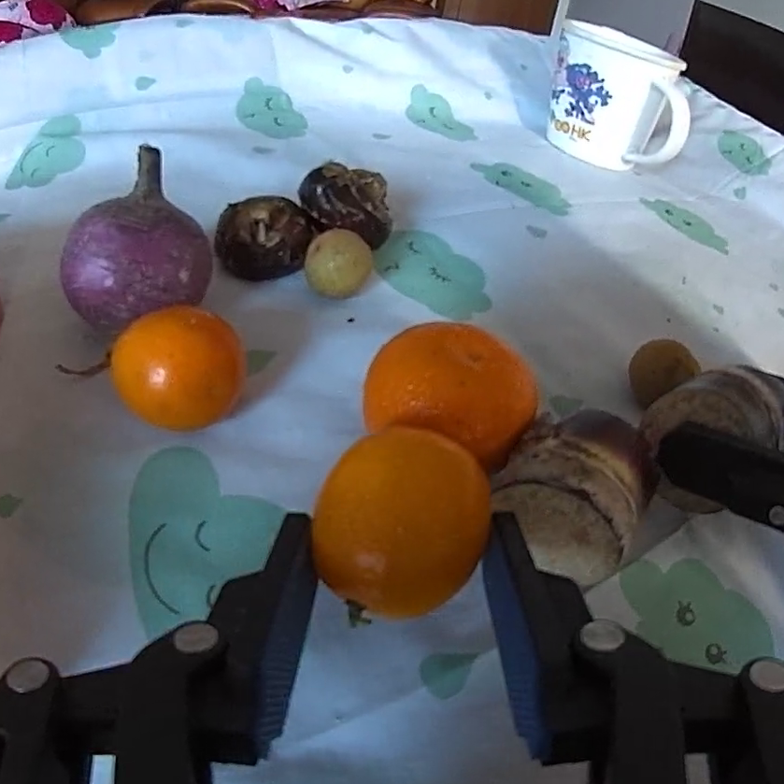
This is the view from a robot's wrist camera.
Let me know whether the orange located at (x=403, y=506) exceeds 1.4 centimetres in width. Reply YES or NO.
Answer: YES.
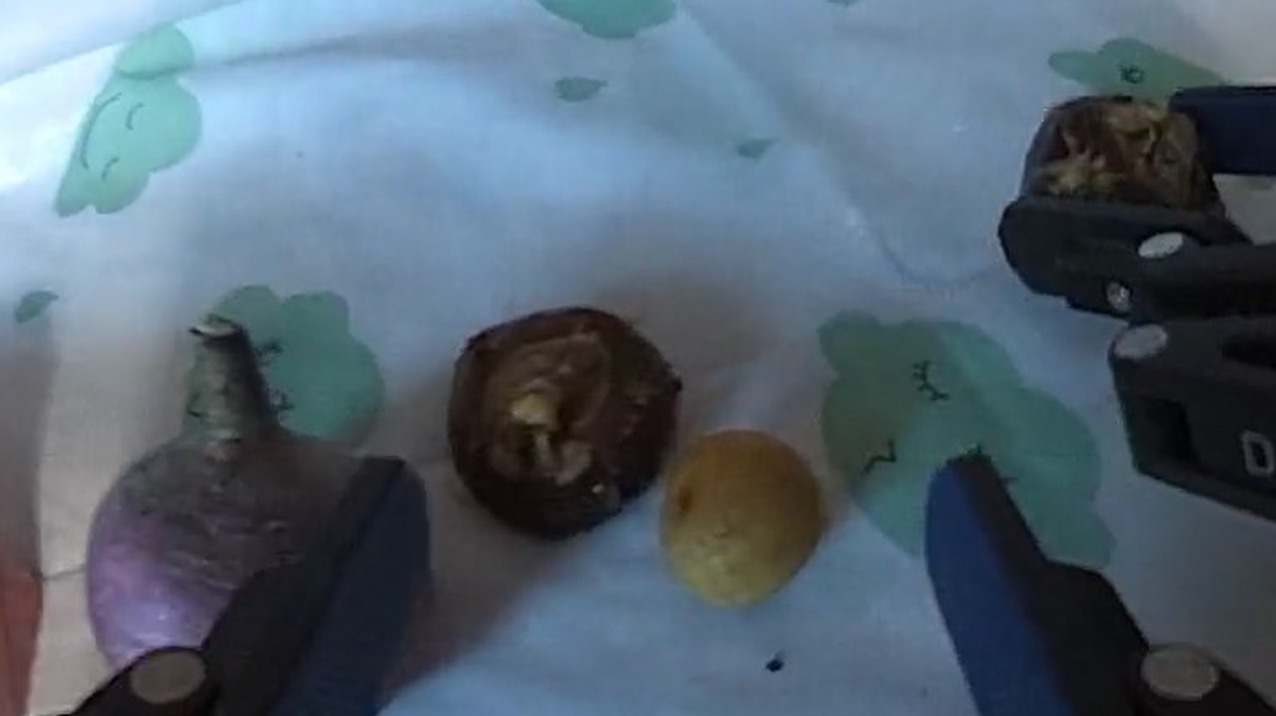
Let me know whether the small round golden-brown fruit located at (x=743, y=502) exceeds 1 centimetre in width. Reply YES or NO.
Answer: YES.
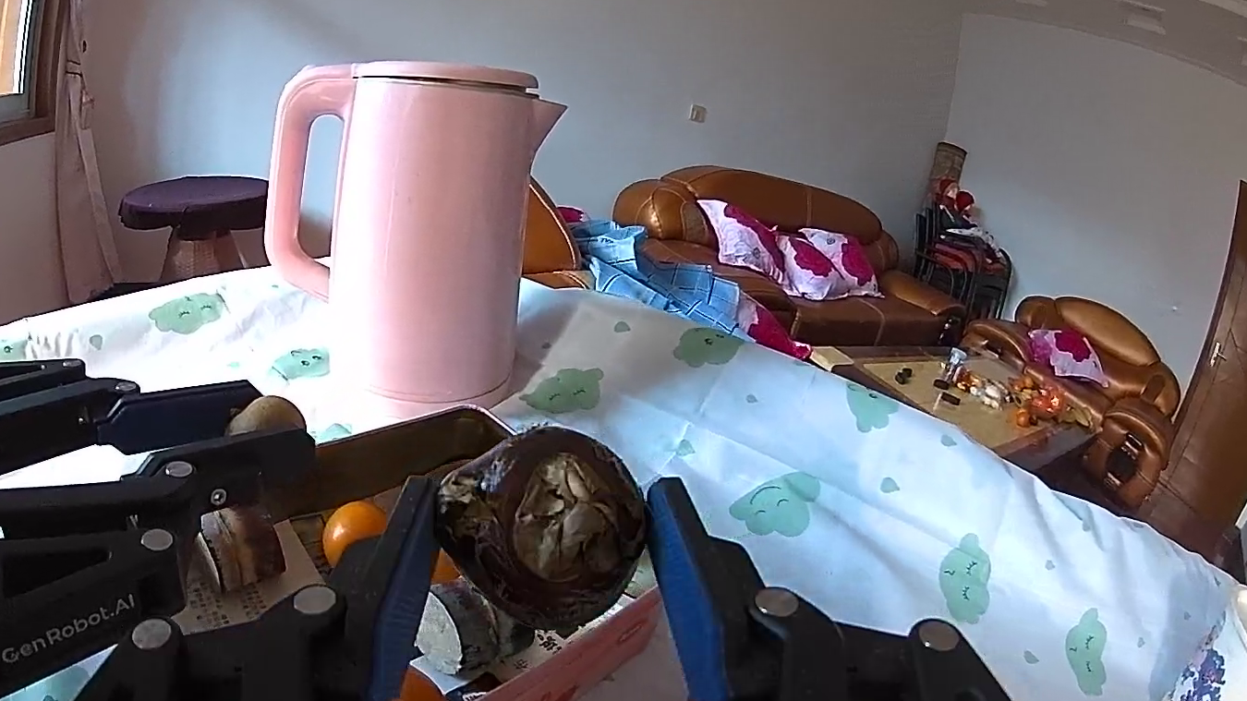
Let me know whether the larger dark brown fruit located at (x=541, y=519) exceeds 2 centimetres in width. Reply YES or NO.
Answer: YES.
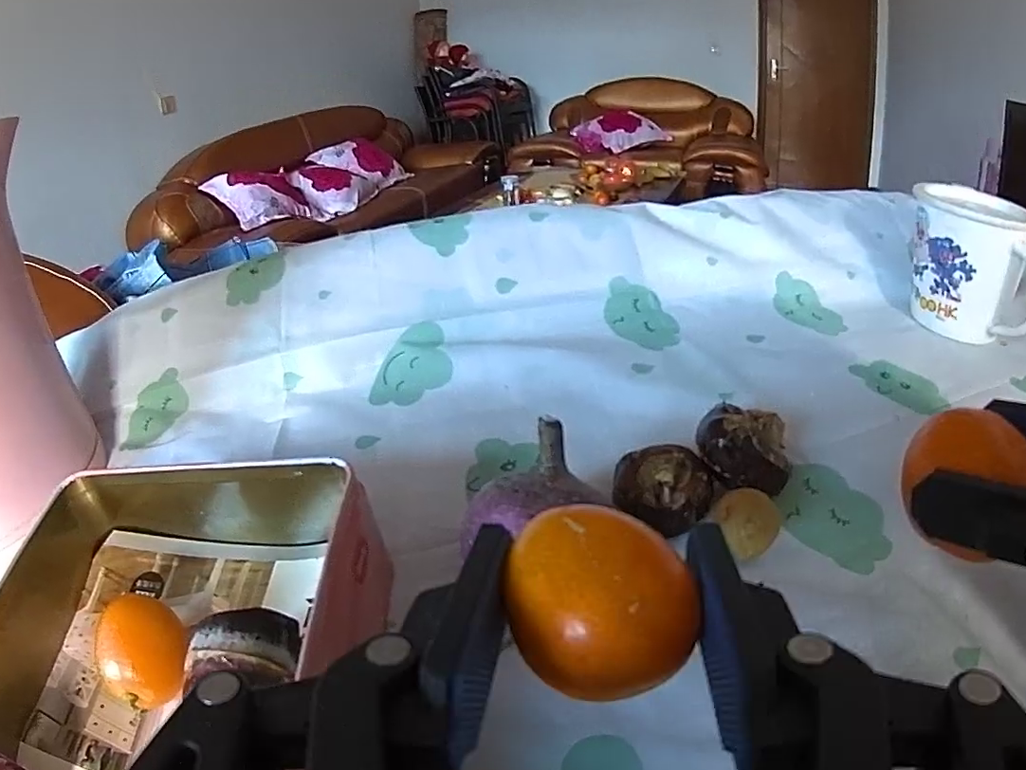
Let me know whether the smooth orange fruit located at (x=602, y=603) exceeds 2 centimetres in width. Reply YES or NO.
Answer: YES.
